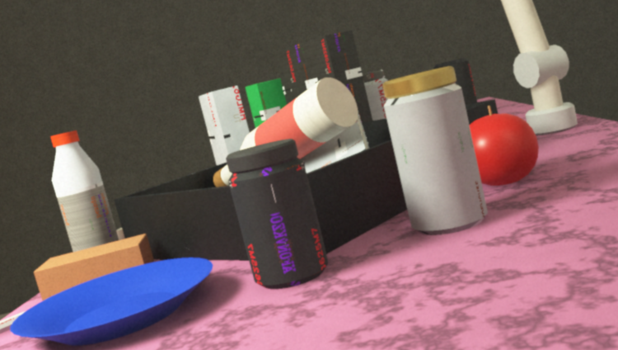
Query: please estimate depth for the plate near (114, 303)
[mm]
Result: 590 mm
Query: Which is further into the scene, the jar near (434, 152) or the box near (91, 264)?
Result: the box
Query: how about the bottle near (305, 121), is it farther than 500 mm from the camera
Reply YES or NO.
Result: YES
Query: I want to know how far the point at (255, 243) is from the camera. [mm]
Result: 521 mm
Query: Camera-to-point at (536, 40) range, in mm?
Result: 942 mm
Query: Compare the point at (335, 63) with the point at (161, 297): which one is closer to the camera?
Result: the point at (161, 297)
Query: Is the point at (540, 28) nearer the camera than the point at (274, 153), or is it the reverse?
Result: the point at (274, 153)
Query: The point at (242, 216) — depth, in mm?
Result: 523 mm
